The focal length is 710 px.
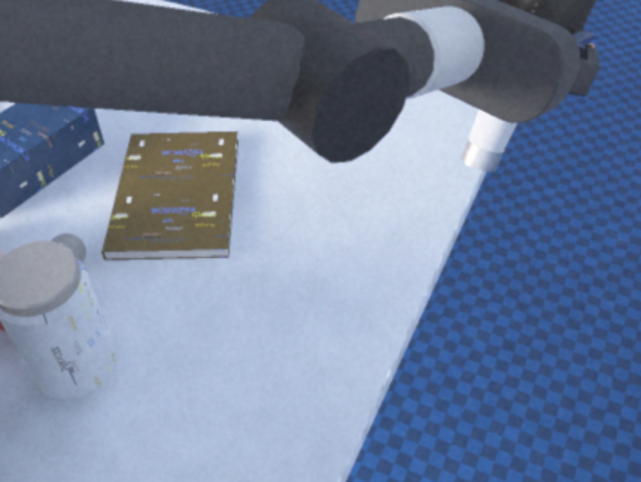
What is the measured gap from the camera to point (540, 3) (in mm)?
482

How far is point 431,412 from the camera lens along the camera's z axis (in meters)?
1.681

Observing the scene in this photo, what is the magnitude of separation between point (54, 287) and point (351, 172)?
16.74 inches

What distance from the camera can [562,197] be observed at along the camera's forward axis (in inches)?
84.78

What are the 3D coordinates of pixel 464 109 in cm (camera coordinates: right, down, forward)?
(19.9, -18.2, 98.7)

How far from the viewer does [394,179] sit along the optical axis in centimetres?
89.3

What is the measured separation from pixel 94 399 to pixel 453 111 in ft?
1.971

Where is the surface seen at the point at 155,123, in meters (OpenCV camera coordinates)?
(-0.228, -0.163, 0.973)

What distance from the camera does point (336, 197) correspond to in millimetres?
872

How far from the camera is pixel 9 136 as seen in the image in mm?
856

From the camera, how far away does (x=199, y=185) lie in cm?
86.6

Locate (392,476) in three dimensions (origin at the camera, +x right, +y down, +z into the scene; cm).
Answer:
(15.7, 51.2, 157.9)

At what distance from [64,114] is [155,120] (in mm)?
132

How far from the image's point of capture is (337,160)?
0.962 feet

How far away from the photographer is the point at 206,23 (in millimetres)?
256
